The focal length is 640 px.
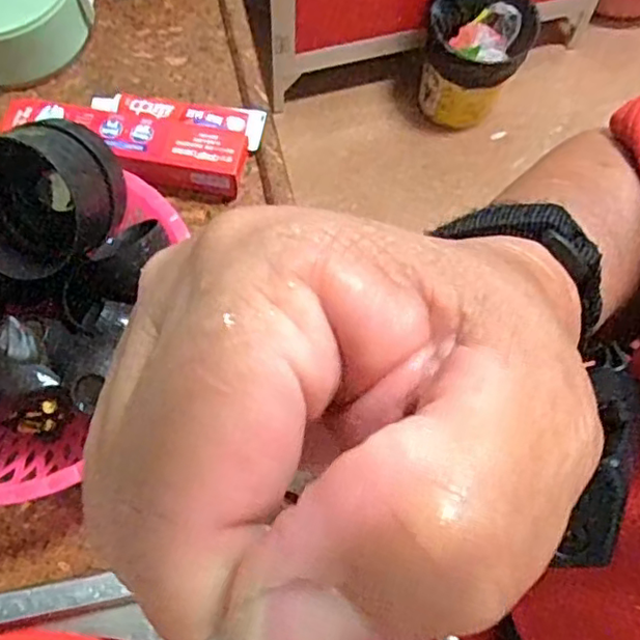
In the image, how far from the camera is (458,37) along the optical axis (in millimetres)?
1429

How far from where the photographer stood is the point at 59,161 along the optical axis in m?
0.424

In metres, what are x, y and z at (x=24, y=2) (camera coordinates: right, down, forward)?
(-0.270, -0.287, 0.587)

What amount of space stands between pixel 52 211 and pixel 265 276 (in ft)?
1.301

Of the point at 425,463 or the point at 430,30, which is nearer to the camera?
the point at 425,463

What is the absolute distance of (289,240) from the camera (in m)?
0.086

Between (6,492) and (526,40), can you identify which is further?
(526,40)

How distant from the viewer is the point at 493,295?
3.85 inches

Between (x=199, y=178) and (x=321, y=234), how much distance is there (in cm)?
48.5

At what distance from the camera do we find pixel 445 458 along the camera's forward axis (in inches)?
2.72

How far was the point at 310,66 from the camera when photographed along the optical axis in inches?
59.15

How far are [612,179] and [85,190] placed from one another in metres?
0.332

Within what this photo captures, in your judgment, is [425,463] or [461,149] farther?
[461,149]

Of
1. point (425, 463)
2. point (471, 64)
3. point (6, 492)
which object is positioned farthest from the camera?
point (471, 64)

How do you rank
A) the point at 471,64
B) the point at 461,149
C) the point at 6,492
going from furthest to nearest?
1. the point at 461,149
2. the point at 471,64
3. the point at 6,492

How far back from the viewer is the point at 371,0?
1.405m

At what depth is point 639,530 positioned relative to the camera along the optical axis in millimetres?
173

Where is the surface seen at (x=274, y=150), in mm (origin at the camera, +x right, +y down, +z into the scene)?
(-43, -152, 592)

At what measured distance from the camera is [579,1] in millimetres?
1560

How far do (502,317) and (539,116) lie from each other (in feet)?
5.253

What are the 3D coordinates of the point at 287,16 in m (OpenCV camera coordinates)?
(-0.071, -0.626, 1.384)

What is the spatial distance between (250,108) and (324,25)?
93.7cm

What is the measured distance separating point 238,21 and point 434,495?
0.679 m
